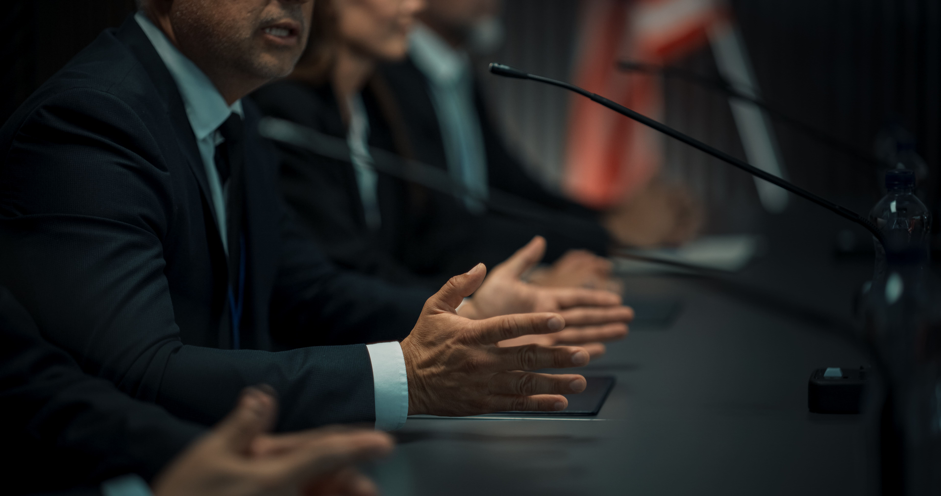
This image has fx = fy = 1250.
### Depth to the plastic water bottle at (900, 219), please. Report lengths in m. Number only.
1.270

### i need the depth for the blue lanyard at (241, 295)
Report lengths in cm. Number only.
122.2

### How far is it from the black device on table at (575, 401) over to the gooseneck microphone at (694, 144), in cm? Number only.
24.4

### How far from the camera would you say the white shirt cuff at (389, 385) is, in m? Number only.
1.005

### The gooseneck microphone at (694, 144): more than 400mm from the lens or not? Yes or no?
Yes

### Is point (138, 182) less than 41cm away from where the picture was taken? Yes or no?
No

